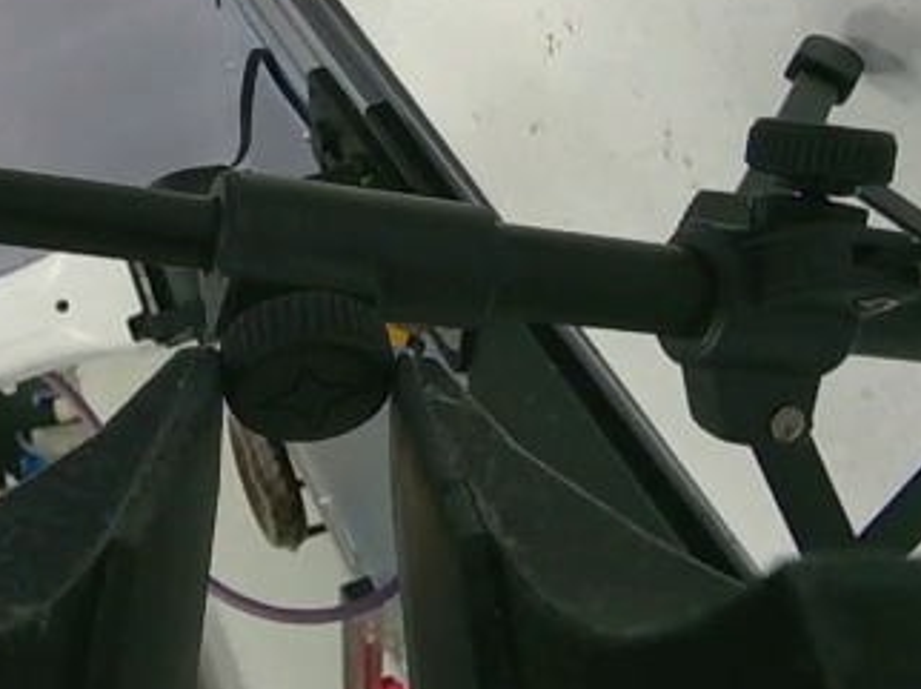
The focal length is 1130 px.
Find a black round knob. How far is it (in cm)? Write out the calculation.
Location: (307, 358)
Edges: (301, 292), (313, 437)
Size in pixels = √((313 - 301)² + (437 - 292)²) = 145 px
Actual size ≈ 1.8 cm
Depth = focal length · actual size / size in pixels = 1130 · 1.8 / 145 = 14.0 cm
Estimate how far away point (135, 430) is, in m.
0.108
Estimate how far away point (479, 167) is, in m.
0.507
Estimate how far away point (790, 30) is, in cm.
29.4
